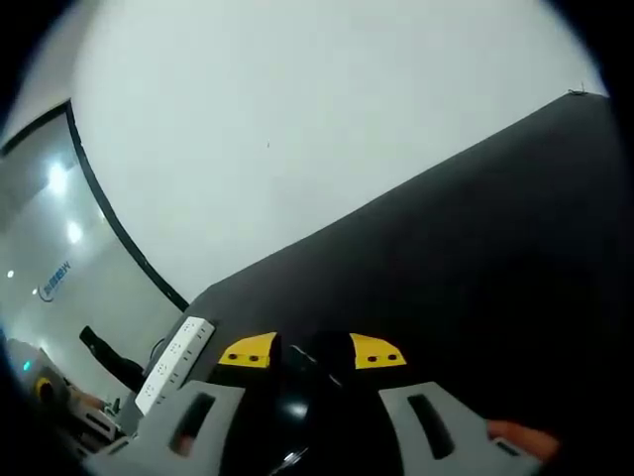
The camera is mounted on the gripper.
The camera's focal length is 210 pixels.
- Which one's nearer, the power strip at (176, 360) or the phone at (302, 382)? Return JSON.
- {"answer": "phone"}
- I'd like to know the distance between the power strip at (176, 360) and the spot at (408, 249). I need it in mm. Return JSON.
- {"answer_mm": 337}
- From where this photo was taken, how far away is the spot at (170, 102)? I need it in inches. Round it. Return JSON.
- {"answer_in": 11}
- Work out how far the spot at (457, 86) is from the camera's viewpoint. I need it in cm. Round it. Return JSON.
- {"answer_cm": 17}
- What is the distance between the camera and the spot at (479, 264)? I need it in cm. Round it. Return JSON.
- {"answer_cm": 10}
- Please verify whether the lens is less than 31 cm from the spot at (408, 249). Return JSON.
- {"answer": true}
